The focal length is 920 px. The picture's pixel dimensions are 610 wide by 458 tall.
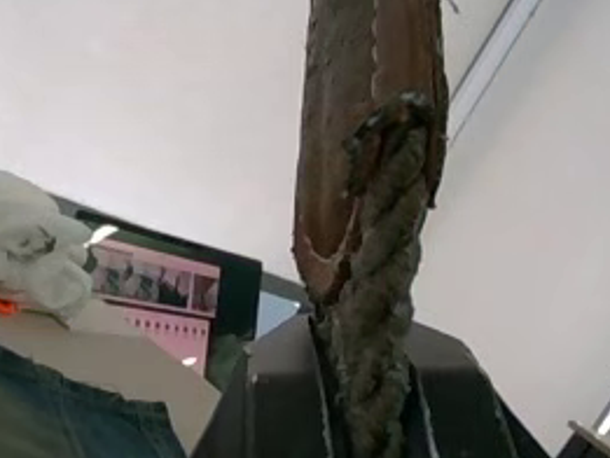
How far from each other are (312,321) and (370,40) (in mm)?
26

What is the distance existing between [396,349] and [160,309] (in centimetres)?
89.1

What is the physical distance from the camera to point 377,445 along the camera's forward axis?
0.231 ft

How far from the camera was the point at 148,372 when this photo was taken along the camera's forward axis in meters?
0.662

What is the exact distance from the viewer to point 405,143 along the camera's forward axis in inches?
2.99

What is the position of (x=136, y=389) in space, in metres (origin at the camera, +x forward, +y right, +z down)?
(0.616, -0.114, 0.109)

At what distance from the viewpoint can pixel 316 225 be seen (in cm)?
8.4

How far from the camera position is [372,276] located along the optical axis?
75 millimetres

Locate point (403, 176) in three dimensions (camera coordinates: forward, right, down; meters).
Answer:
(0.075, 0.008, -0.004)

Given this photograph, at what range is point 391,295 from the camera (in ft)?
0.246

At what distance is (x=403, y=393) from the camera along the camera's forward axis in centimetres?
7.3

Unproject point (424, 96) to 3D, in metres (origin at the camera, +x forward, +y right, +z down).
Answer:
(0.076, 0.010, -0.011)

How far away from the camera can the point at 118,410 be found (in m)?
0.549

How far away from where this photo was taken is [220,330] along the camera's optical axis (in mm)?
1043
